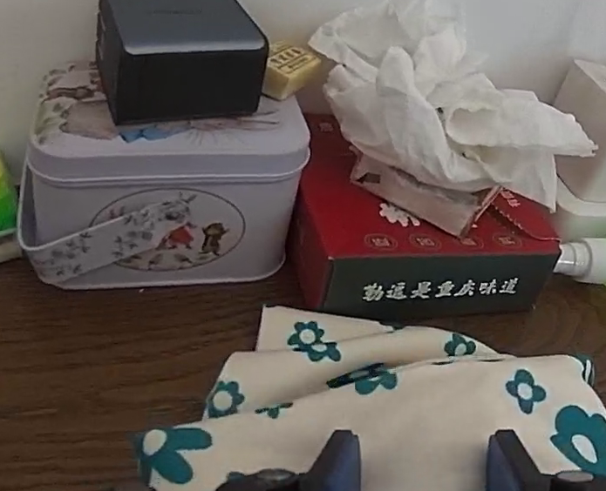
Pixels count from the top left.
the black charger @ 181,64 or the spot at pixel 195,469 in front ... spot at pixel 195,469
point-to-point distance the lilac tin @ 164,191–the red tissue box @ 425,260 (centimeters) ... 10
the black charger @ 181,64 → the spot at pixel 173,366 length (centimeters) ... 10
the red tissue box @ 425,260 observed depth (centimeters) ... 25
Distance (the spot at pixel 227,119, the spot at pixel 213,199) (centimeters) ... 3
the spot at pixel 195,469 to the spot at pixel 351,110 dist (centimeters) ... 15
